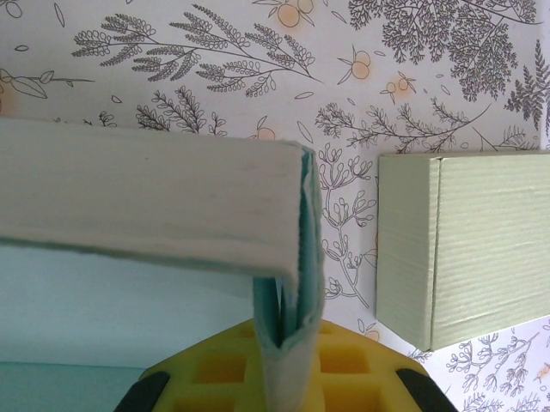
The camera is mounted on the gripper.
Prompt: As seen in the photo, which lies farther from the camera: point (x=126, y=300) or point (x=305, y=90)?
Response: Point (x=305, y=90).

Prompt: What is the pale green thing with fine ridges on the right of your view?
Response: A closed box

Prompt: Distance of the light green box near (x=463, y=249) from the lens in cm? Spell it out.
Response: Seventeen centimetres.

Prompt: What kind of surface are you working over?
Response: It is a white surface printed with dark sprigs of leaves and small orange fruits or flowers.

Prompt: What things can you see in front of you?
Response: Two boxes, one of them open, and yellow gripper parts

